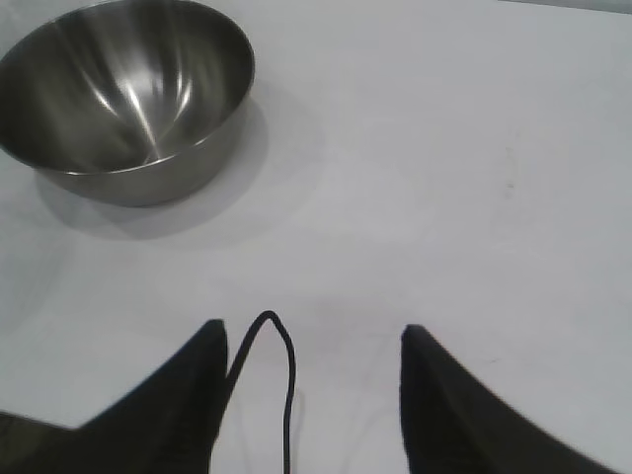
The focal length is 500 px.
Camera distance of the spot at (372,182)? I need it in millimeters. The depth is 399 mm.
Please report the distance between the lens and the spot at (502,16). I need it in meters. I'd estimate 0.515 m.
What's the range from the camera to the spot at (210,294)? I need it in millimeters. I'd say 350 mm.
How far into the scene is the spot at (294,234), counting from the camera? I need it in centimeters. The depth is 37.4 cm.
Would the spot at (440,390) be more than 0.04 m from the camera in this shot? Yes.
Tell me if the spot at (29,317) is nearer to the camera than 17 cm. No.
